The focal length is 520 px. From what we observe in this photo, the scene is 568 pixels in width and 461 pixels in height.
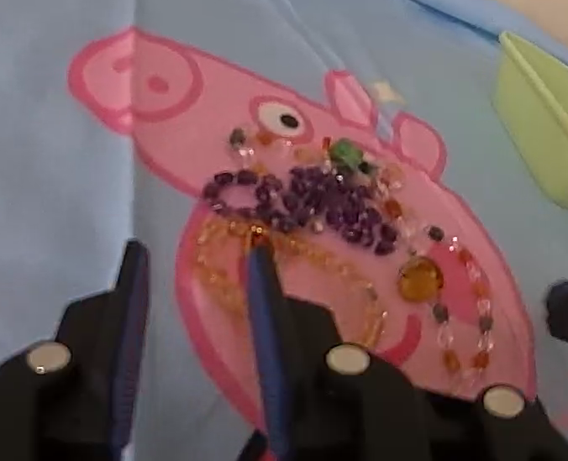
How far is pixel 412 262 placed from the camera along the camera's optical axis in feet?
0.727

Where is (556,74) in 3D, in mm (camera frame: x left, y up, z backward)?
(-261, 132, -423)

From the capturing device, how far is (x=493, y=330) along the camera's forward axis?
0.222 metres

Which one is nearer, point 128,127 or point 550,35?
point 128,127

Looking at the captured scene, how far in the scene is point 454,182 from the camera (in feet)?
0.935

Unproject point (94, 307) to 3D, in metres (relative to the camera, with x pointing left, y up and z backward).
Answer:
(0.035, -0.015, -0.093)

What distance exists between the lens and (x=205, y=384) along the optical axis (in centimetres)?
14.6

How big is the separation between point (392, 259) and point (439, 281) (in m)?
0.025

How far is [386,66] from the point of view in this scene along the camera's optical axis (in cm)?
34.2

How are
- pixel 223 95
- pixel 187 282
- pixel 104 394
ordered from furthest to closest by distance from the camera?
pixel 223 95 → pixel 187 282 → pixel 104 394

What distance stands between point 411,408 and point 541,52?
437 millimetres

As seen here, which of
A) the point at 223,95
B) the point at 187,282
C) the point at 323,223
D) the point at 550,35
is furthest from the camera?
the point at 550,35

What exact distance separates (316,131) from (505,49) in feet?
0.722

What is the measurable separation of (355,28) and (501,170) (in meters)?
0.149

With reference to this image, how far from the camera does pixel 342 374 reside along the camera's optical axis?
8.1cm

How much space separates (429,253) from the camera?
23.3cm

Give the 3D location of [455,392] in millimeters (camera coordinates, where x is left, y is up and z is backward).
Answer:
(-68, -64, -188)

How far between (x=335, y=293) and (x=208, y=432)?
2.92 inches

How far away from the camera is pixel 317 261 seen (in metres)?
0.197

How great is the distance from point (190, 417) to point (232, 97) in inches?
6.02

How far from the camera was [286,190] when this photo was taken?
8.41 inches

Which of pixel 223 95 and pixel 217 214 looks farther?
pixel 223 95

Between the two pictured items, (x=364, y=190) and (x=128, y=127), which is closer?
(x=128, y=127)
